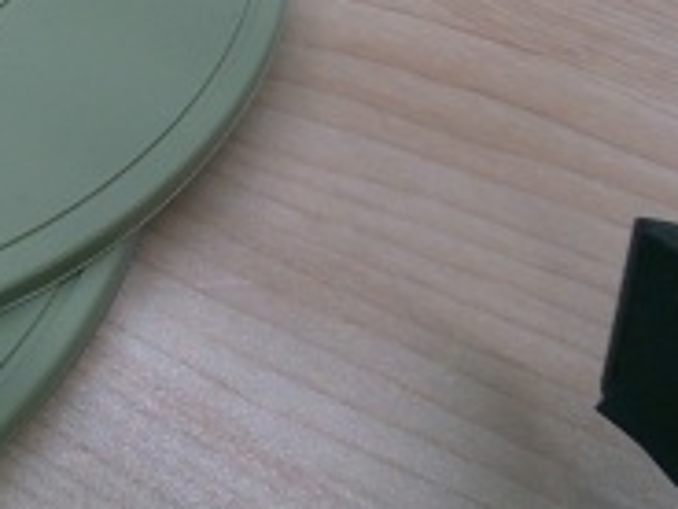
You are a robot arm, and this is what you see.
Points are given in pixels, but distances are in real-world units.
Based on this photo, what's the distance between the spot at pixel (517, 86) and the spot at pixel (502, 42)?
0.4 in.

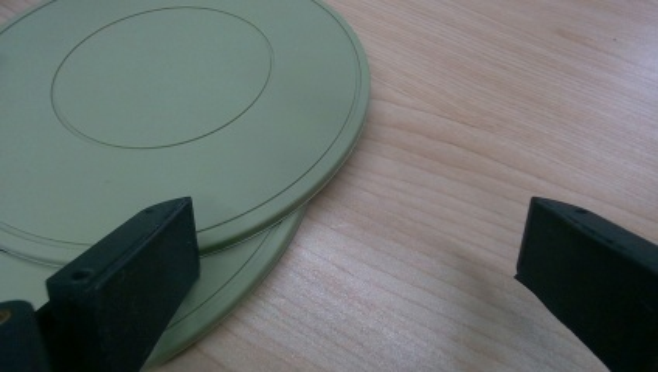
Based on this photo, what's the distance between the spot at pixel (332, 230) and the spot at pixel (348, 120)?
1.6 in.

